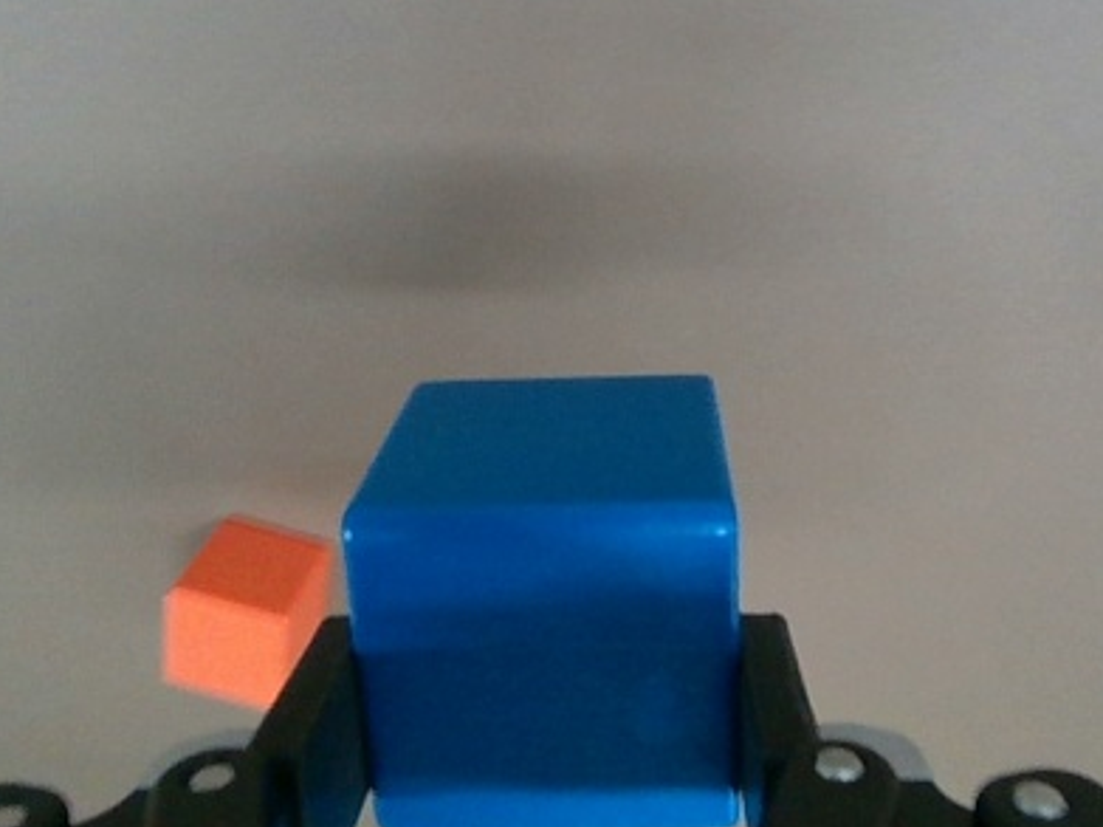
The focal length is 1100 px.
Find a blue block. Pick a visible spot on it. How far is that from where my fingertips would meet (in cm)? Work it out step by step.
Where the fingertips would meet: at (552, 664), depth ≈ 16.4 cm
Blue block: at (540, 529), depth ≈ 13.4 cm
Ahead = object depth - fingertip depth = 13.4 - 16.4 = -3.0 cm
Right of the fingertips ≈ 0.0 cm
Down from the fingertips ≈ -2.8 cm
Total distance = sqrt(ahead^2 + right^2 + down^2) = sqrt((-3.0)^2 + 0.0^2 + (-2.8)^2) = 4.1 cm
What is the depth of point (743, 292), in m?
0.39
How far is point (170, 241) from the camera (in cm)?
41.7
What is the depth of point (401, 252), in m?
0.40
